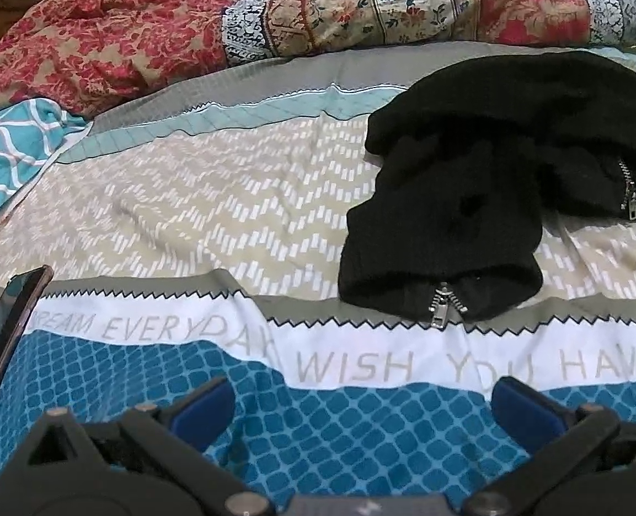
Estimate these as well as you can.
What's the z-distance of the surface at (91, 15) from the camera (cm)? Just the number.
76.5
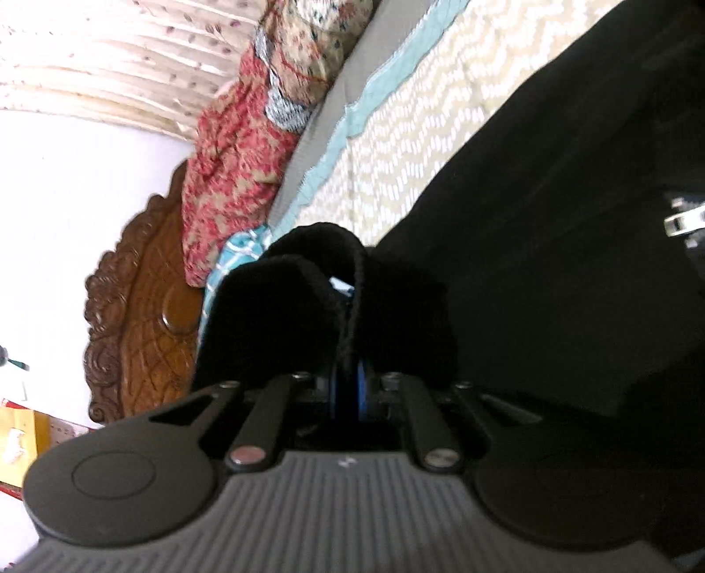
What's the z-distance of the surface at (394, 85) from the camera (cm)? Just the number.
37.3
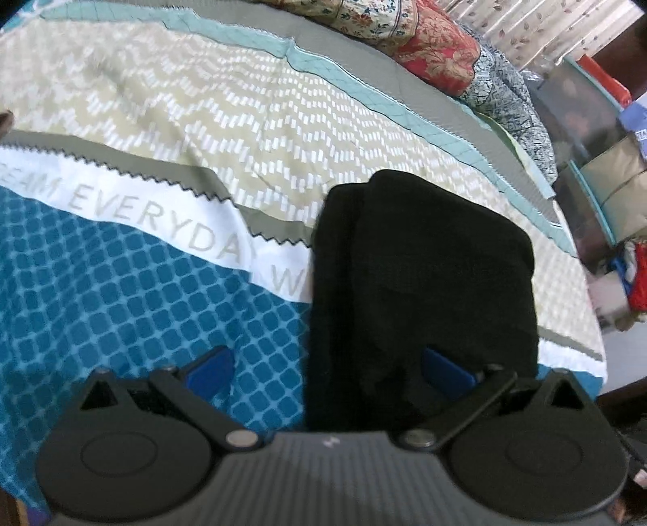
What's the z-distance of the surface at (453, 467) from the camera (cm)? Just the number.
4.9
